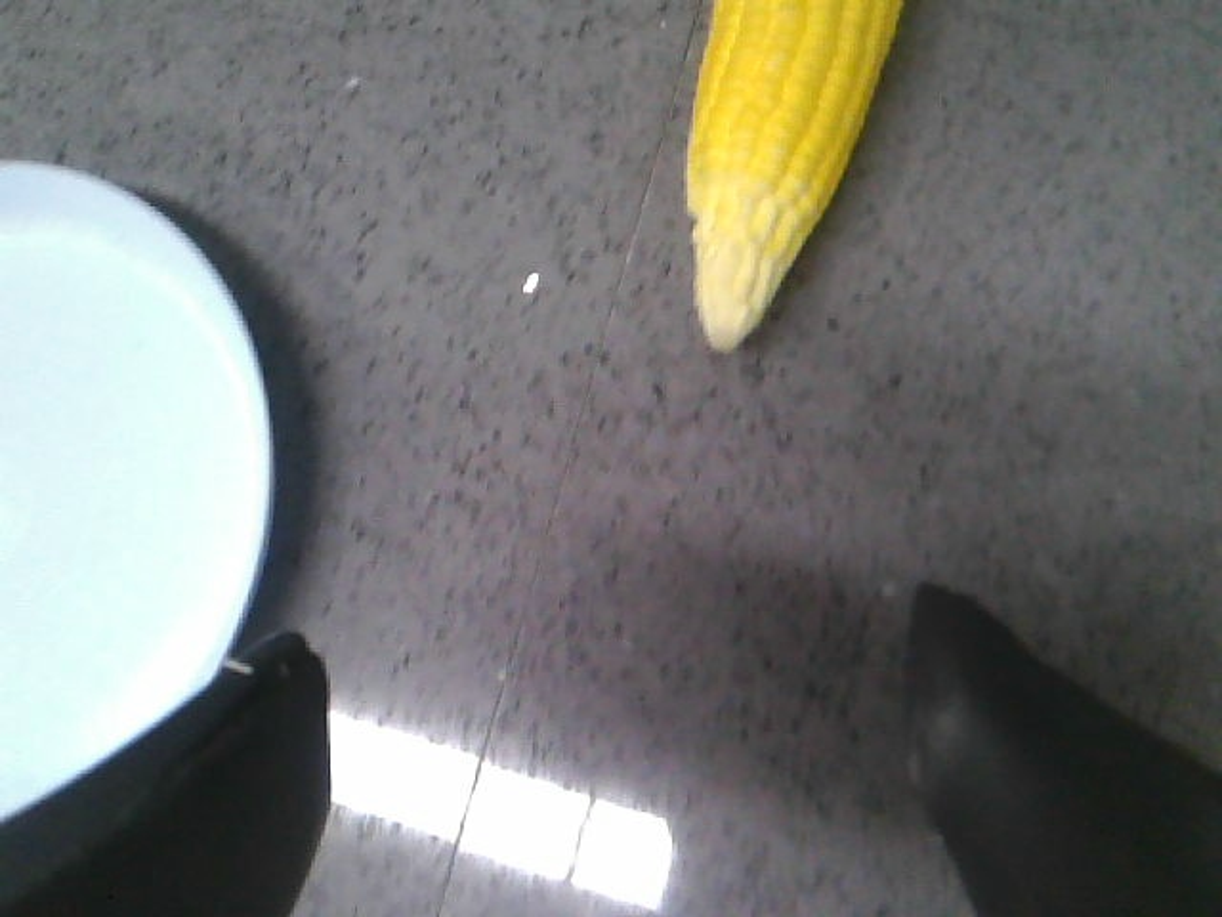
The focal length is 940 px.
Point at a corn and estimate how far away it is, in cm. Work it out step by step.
Pixel: (791, 67)
Edge pixels: (688, 147), (837, 181)
Span in pixels = √((837 − 688)² + (181 − 147)²) = 153 px
Actual span ≈ 3.8 cm
Depth = focal length × actual span / span in pixels = 940 × 3.8 / 153 = 23.3 cm
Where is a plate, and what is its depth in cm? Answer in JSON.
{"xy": [134, 405], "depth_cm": 26.8}
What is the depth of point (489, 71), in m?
0.284
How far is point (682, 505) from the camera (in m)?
0.250
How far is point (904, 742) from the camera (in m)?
0.231
